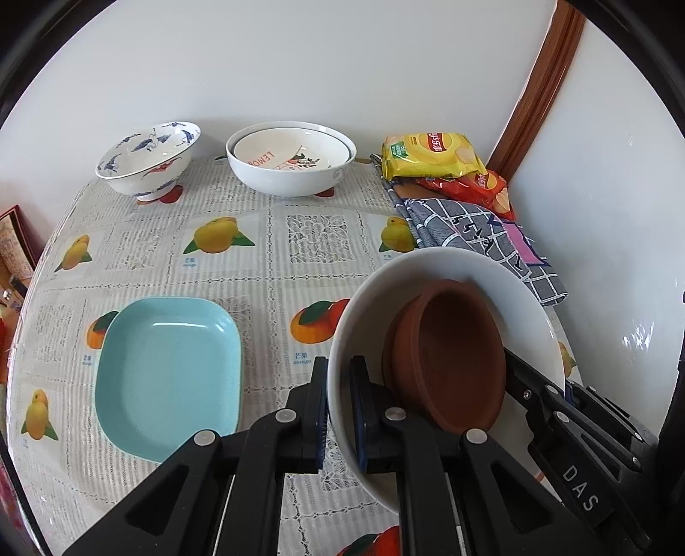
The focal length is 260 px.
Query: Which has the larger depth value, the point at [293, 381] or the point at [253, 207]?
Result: point at [253, 207]
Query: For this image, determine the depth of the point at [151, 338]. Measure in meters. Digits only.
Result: 0.205
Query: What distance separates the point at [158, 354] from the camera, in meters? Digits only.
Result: 0.202
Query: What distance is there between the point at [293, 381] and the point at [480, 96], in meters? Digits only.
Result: 0.659
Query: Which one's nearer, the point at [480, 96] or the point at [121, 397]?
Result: point at [121, 397]
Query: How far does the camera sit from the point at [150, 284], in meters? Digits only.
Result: 0.249
